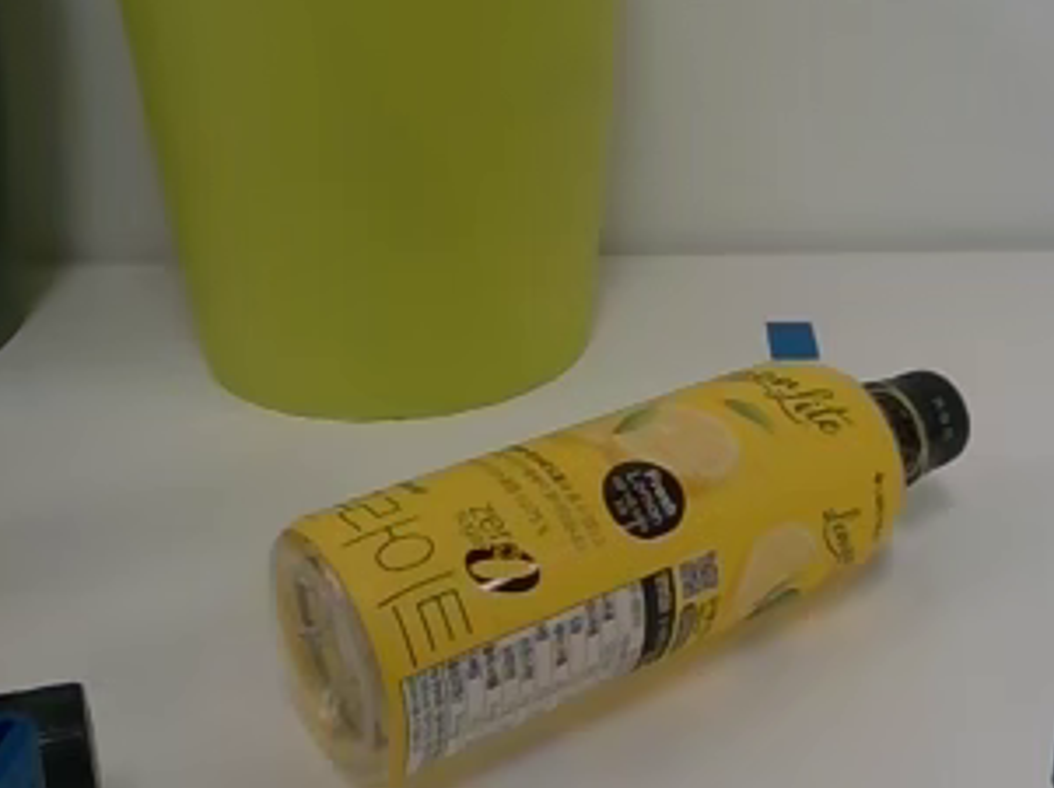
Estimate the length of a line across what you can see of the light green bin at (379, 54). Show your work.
True size ~ 16.5 cm
Opposite edges: (142, 83), (611, 71)
Size in pixels = sqrt((611 - 142)**2 + (83 - 71)**2) = 469 px
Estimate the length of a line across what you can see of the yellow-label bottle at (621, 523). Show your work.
True size ~ 6.0 cm
Opposite edges: (586, 426), (669, 656)
Size in pixels = sqrt((669 - 586)**2 + (656 - 426)**2) = 245 px
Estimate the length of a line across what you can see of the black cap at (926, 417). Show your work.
True size ~ 2.8 cm
Opposite edges: (908, 375), (945, 462)
Size in pixels = sqrt((945 - 908)**2 + (462 - 375)**2) = 95 px
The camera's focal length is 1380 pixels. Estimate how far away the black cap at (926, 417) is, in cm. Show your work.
Distance from the camera = focal length * true size / size in pixels = 1380 * 2.8 / 95 = 40.7 cm
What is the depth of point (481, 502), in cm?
31.8
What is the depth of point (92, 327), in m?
0.583
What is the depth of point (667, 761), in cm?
33.2
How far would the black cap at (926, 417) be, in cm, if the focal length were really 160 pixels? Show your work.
Distance from the camera = focal length * true size / size in pixels = 160 * 2.8 / 95 = 4.7 cm
